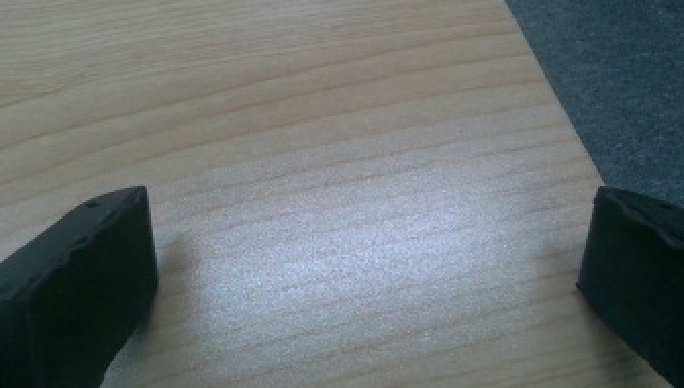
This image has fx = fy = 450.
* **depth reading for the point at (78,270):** 6 centimetres.
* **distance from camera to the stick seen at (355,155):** Not in frame.
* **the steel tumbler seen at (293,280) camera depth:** Not found.
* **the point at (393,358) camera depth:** 9 centimetres.
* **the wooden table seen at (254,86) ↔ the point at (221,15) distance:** 3 centimetres.
